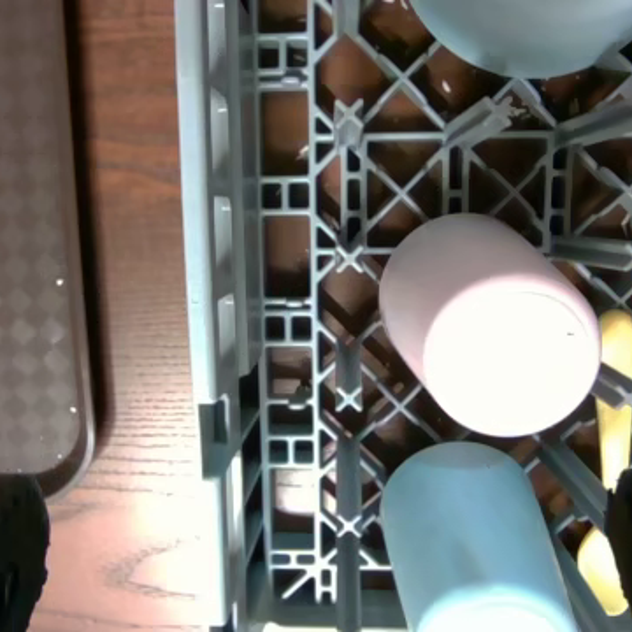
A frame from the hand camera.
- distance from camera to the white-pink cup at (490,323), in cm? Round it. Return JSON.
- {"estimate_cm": 18}
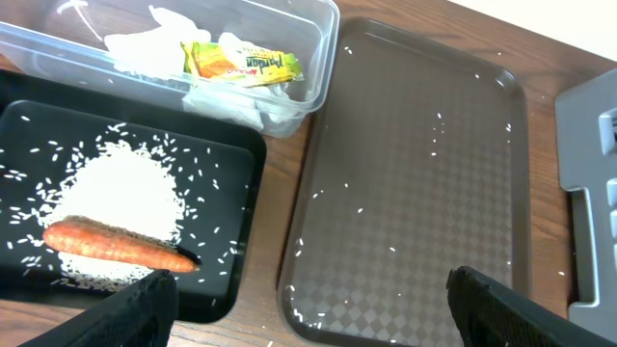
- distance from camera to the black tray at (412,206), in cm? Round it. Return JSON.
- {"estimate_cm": 38}
